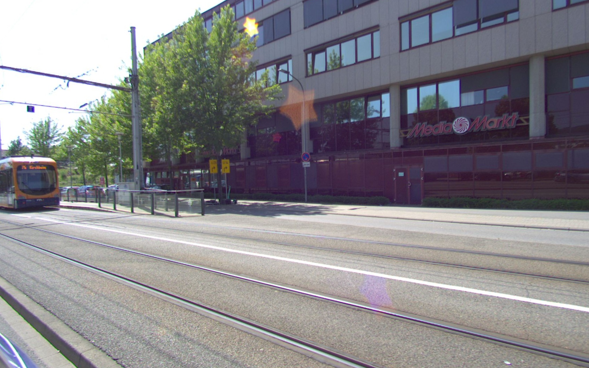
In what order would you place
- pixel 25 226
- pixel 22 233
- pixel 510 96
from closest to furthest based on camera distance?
pixel 22 233
pixel 25 226
pixel 510 96

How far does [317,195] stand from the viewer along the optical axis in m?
24.0

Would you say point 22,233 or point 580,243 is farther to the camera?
point 22,233

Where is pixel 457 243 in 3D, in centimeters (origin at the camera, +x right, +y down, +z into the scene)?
(307, 108, 654)

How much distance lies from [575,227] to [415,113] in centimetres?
1400

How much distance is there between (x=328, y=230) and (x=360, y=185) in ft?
45.3

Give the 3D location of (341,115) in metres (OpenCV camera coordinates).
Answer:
(3.48, -4.92, 25.72)

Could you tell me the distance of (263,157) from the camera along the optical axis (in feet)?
103

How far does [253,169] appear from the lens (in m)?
28.5

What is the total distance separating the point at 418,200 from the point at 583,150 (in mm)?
7583

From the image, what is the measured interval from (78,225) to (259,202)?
46.7 feet

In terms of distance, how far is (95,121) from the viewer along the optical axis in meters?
31.9

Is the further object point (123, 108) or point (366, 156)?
point (123, 108)

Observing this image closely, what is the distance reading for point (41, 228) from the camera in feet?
40.2

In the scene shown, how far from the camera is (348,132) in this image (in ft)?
82.7

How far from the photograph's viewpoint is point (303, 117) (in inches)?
1060

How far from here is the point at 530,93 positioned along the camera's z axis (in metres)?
17.1

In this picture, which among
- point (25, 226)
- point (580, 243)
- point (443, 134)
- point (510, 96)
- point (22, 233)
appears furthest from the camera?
point (443, 134)

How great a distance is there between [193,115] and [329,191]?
10.0 metres

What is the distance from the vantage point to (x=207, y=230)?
32.6 ft

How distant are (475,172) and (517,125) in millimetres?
3439

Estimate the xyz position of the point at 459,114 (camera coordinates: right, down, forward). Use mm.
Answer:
(9521, -3897, 20131)
